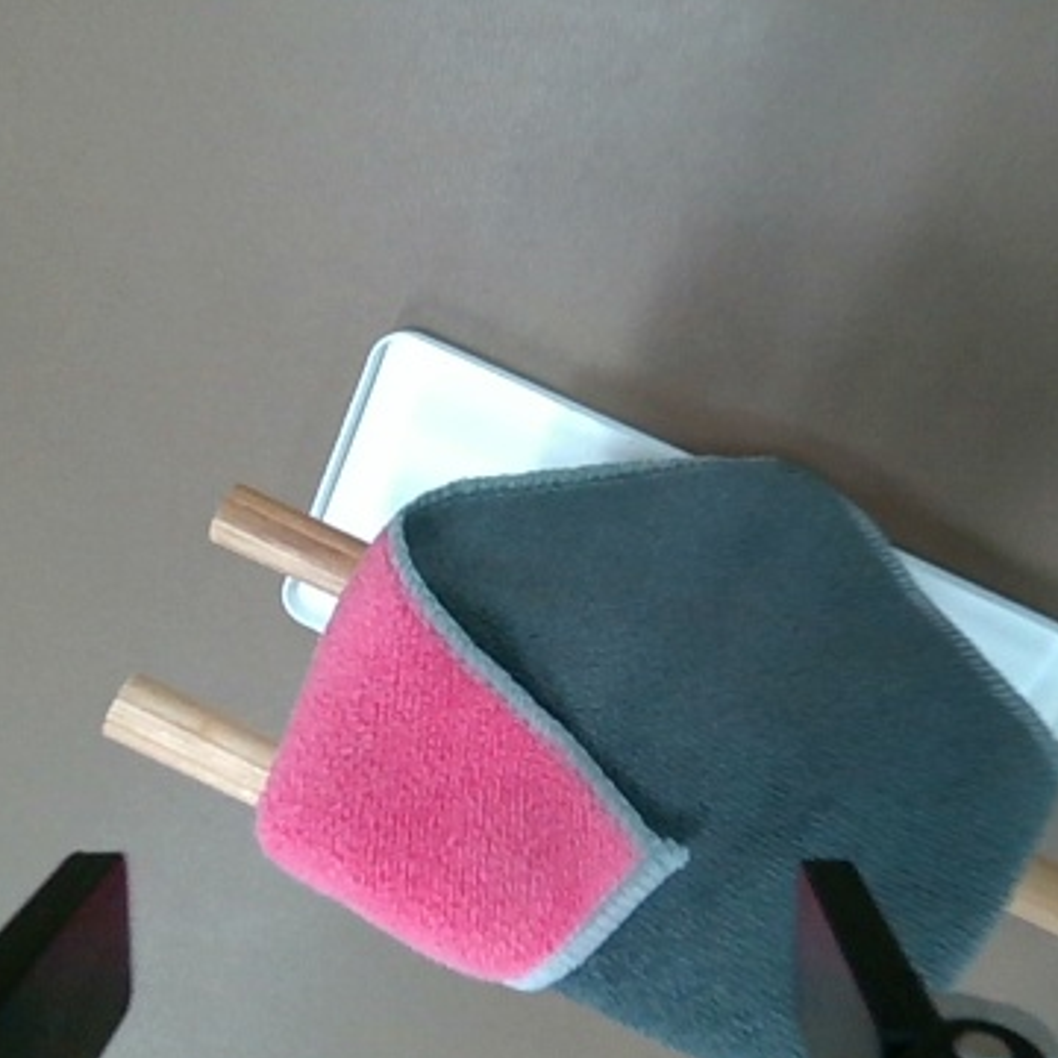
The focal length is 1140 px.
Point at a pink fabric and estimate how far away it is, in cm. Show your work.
Position in the image: (433, 812)
Edges: (309, 676), (557, 955)
Span in the image = √((557 − 309)² + (955 − 676)²) = 373 px
True span ≈ 7.5 cm
Distance = focal length × true span / span in the image = 1140 × 7.5 / 373 = 22.9 cm
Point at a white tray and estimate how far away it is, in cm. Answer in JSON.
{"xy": [442, 415], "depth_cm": 34.9}
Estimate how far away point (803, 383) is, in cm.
33.3
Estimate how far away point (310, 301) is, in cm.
35.1
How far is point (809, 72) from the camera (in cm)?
30.8
